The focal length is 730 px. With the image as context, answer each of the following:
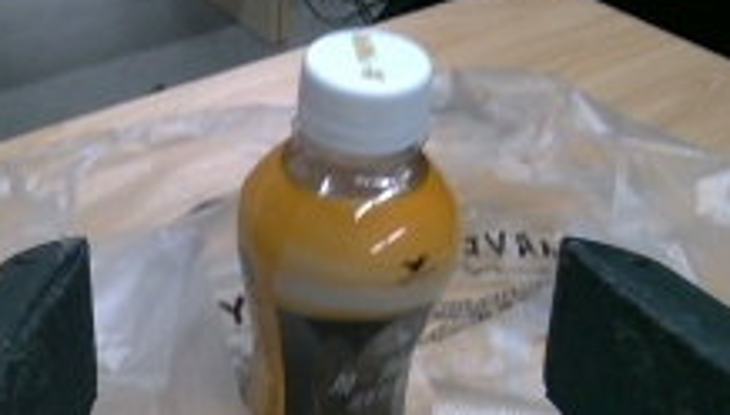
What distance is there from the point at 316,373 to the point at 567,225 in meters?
0.180

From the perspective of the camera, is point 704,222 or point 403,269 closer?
point 403,269

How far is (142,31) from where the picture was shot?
1.748 metres

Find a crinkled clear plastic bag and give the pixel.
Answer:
[607, 202]

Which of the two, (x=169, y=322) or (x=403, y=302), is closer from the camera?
(x=403, y=302)

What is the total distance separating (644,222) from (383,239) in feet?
0.597

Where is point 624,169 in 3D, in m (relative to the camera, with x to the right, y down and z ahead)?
(0.106, -0.015, 0.325)

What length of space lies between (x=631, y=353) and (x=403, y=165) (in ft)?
0.302

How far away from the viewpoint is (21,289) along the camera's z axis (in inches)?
3.10

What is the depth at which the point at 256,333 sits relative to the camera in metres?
0.206

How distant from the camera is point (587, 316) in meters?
0.098

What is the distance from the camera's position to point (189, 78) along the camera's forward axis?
1613 millimetres

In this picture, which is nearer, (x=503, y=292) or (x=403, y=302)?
(x=403, y=302)

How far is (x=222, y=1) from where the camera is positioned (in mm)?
1853

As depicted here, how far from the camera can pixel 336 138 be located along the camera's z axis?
165mm

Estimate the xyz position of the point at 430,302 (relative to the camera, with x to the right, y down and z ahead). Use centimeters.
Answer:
(1.6, 2.4, 18.9)

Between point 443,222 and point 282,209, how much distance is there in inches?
1.55

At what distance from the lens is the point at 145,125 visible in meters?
0.277
